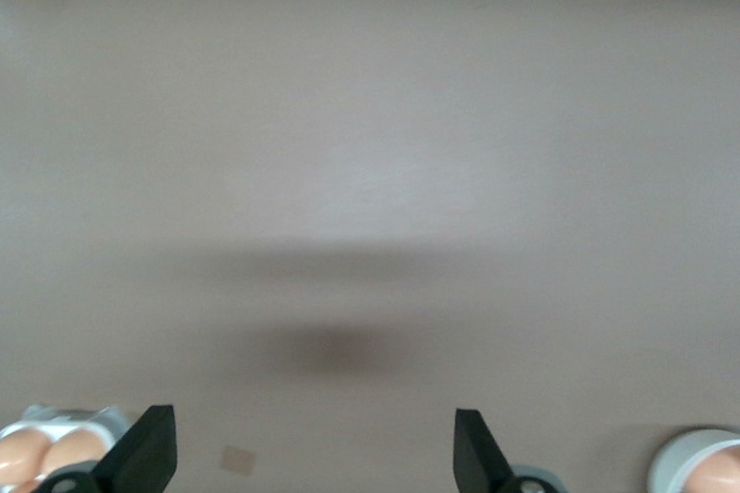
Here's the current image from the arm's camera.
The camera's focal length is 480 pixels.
The egg at (12, 459) is positioned to the gripper's left.
The up/down offset of the egg at (12, 459) from the tool axis, in the gripper's frame, is 14 cm down.
The egg at (12, 459) lies ahead of the gripper tips, along the gripper axis, by 20 cm.
